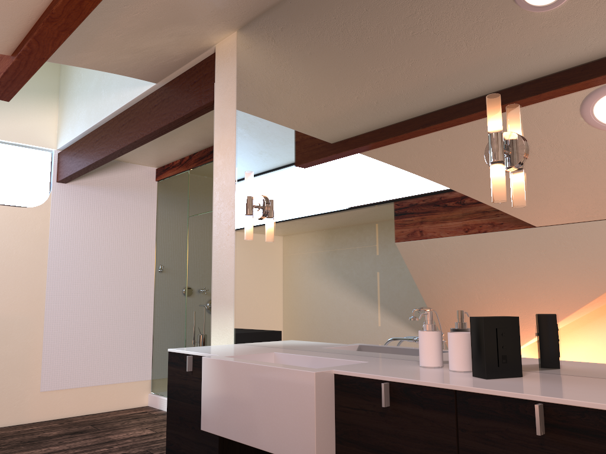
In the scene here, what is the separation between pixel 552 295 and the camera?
1480 mm

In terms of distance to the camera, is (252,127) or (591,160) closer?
(591,160)

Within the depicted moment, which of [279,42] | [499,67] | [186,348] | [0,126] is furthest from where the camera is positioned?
[0,126]

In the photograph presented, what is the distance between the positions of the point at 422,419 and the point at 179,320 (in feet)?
13.3

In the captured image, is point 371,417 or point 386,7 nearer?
point 371,417

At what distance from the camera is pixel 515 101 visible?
1.62m

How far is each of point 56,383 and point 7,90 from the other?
324 centimetres

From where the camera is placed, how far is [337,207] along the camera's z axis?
2.14 m

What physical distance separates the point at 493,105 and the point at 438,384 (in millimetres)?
850

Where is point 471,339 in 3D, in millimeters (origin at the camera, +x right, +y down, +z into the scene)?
(459, 250, 1430)

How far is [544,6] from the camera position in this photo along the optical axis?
1.59 m

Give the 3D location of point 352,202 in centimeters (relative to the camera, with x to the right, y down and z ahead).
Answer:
(20, -18, 208)

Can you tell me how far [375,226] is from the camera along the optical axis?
1.98 m

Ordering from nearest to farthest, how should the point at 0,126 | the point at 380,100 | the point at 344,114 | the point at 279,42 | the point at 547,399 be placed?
the point at 547,399
the point at 380,100
the point at 344,114
the point at 279,42
the point at 0,126

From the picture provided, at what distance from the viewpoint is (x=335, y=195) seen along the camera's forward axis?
2.16m

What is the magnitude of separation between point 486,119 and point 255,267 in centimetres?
126

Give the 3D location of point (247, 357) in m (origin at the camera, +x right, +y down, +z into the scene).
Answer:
(-0.22, 0.43, 2.06)

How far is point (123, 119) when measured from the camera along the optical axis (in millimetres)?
3935

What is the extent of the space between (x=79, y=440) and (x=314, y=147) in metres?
3.19

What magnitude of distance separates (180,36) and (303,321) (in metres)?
1.59

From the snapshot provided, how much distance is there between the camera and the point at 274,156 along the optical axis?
2479 mm

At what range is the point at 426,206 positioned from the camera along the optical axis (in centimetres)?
182

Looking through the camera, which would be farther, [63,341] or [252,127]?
[63,341]
